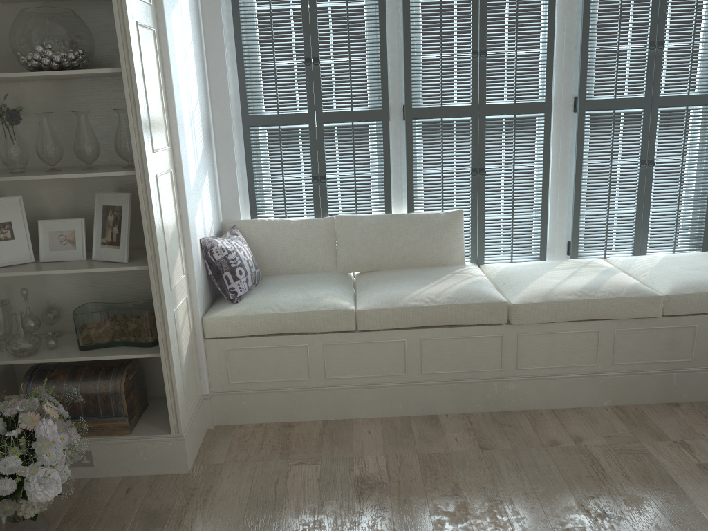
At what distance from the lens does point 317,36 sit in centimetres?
348

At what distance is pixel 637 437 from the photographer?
2968 mm

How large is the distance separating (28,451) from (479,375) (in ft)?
6.90

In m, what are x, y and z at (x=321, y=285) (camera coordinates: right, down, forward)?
(-0.18, 0.11, 3.40)

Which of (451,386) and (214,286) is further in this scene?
(214,286)

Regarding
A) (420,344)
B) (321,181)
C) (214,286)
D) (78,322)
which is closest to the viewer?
(78,322)

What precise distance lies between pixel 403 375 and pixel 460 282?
0.59 meters

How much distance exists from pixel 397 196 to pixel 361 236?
14.1 inches

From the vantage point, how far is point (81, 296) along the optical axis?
9.91 feet

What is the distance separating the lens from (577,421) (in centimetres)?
314

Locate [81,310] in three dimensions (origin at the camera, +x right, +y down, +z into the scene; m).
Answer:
(-1.29, 0.21, 2.89)

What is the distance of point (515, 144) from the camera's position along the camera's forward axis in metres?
3.66

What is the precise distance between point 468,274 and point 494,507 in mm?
1370

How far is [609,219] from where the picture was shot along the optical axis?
12.4 feet

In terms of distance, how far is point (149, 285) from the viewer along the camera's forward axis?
3.01 meters

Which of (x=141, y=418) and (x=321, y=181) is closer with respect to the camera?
(x=141, y=418)

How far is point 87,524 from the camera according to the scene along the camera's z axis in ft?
8.27

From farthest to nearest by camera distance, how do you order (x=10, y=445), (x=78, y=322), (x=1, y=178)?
(x=78, y=322)
(x=1, y=178)
(x=10, y=445)

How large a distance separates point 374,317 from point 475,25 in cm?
177

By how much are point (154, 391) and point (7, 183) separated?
1.23m

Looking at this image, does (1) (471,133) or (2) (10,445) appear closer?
(2) (10,445)

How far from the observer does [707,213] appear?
12.4 feet

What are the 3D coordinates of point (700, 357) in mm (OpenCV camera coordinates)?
(1818, 480, 3215)
